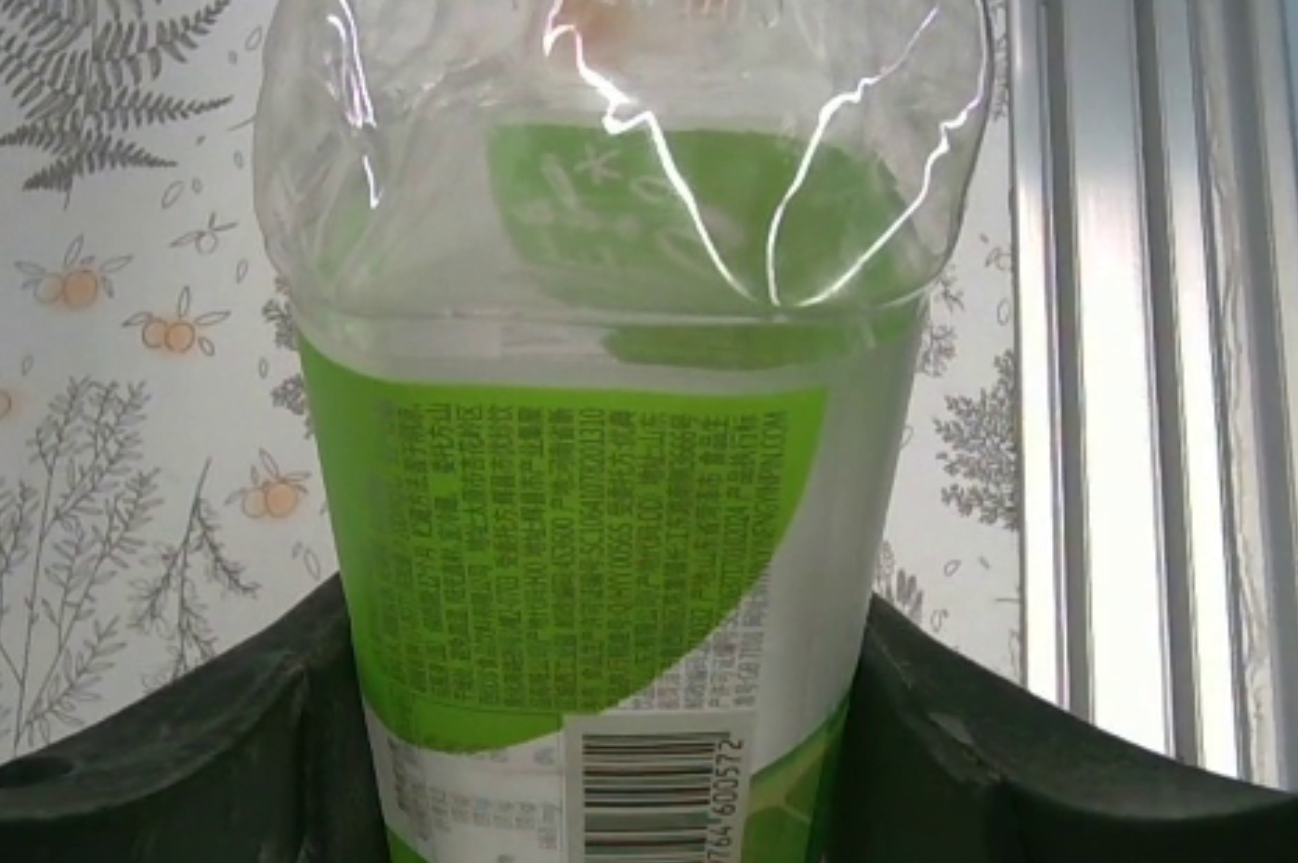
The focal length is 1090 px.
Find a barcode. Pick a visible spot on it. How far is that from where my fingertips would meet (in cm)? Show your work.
Where the fingertips would meet: pixel (605, 571), depth ≈ 14.9 cm
Barcode: pixel (658, 792), depth ≈ 10.1 cm
Ahead = object depth − fingertip depth = 10.1 − 14.9 = -4.8 cm
Right of the fingertips ≈ 0.5 cm
Down from the fingertips ≈ 1.5 cm
Straight-line distance = √(ahead² + right² + down²) = √((-4.8)² + 0.5² + 1.5²) = 5.1 cm
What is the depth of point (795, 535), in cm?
8.6
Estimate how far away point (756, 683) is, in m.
0.094
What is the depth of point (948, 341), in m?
0.330
